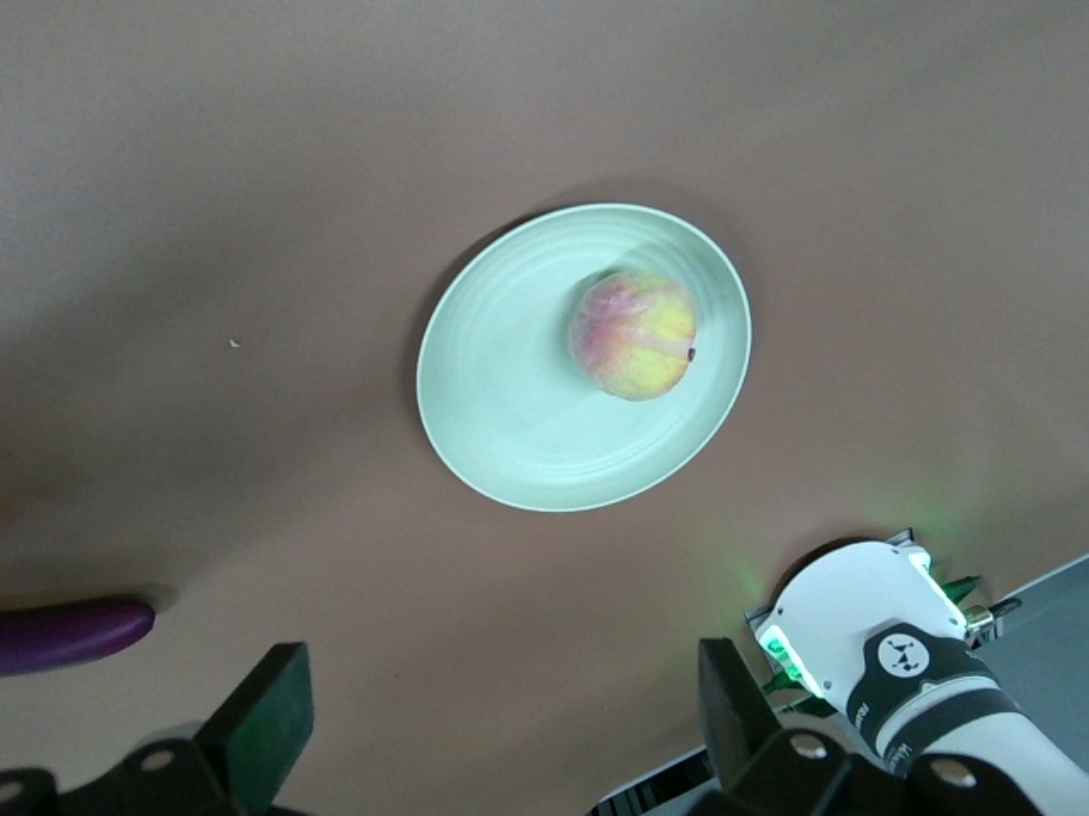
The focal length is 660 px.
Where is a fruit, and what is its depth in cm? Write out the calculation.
Pixel: (633, 327)
Edges: (608, 391), (661, 276)
Size in the image = √((661 − 608)² + (391 − 276)²) = 127 px
Actual size ≈ 7.2 cm
Depth = focal length × actual size / size in the image = 660 × 7.2 / 127 = 37.4 cm
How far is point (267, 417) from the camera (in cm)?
41.9
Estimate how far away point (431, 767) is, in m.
0.67
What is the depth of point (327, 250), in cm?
37.3
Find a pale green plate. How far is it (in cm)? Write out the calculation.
Pixel: (516, 420)
Edges: (428, 435), (738, 279)
Size in the image = √((738 − 428)² + (435 − 279)²) = 347 px
Actual size ≈ 22.2 cm
Depth = focal length × actual size / size in the image = 660 × 22.2 / 347 = 42.2 cm
